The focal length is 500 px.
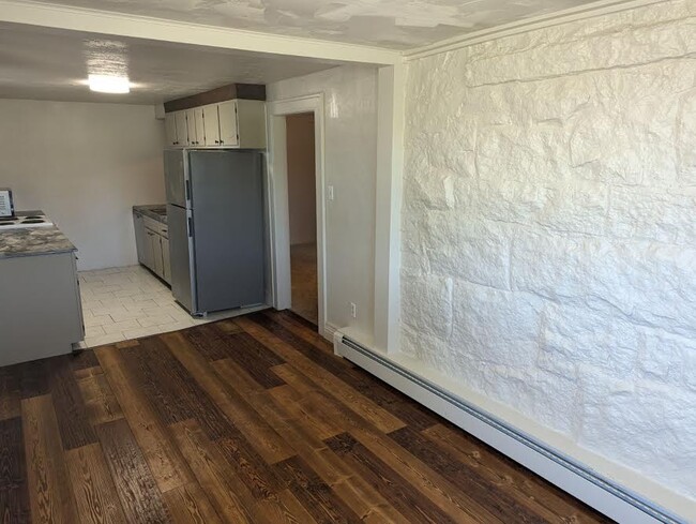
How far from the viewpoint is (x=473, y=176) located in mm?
2629

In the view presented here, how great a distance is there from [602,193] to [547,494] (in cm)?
137

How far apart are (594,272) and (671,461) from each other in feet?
2.63

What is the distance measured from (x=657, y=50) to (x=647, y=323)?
1.04 metres

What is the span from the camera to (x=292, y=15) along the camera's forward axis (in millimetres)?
2061

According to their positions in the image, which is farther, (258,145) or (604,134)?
(258,145)

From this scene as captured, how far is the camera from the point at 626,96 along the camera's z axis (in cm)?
196

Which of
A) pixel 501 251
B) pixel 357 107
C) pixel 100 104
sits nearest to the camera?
pixel 501 251

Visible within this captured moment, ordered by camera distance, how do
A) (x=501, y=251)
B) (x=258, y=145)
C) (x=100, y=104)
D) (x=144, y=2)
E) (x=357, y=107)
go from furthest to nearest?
(x=100, y=104) → (x=258, y=145) → (x=357, y=107) → (x=501, y=251) → (x=144, y=2)

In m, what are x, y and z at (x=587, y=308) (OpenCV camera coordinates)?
(1.05, 0.20, 2.20)

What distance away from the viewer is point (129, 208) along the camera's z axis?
21.5 ft

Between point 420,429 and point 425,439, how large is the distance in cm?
11

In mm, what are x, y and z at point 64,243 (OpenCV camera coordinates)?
(-2213, -142, 3896)

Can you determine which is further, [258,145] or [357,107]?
[258,145]

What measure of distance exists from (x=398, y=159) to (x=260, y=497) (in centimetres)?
202

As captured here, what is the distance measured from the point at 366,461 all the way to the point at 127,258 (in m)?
5.25

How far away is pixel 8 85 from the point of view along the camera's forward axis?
14.7ft

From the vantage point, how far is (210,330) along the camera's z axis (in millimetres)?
4379

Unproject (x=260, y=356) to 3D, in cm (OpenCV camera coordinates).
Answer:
(-67, 73, 385)

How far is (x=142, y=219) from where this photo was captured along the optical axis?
6230 mm

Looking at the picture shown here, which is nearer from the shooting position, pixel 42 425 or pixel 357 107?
pixel 42 425

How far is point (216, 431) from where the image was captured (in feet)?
9.25

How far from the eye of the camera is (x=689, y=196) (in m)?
1.83
